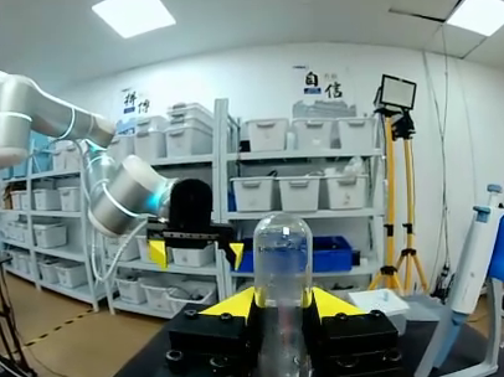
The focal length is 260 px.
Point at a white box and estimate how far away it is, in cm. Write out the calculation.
Location: (298, 190)
Edges: (281, 193), (318, 193)
Apparent size = 318 - 281 = 37 px
True size: about 24.5 cm
Depth = focal length * true size / apparent size = 260 * 24.5 / 37 = 172.2 cm
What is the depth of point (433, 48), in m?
2.192
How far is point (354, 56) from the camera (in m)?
2.320
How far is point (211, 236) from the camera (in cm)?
38.8
